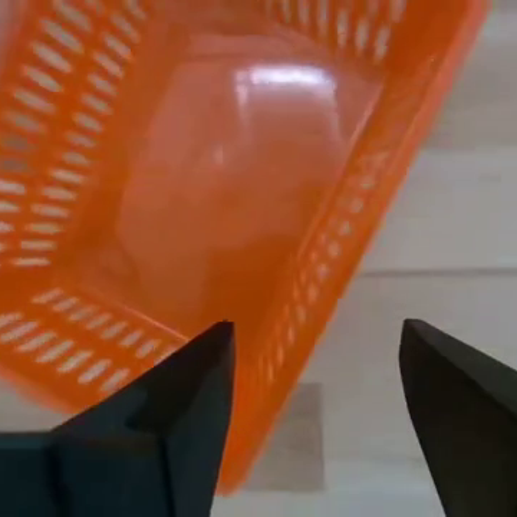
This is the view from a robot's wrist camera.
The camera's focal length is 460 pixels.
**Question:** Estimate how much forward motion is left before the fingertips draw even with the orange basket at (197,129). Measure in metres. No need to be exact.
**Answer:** 0.09 metres more.

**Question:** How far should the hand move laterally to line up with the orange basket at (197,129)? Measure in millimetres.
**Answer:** Estimate: 41 millimetres left.

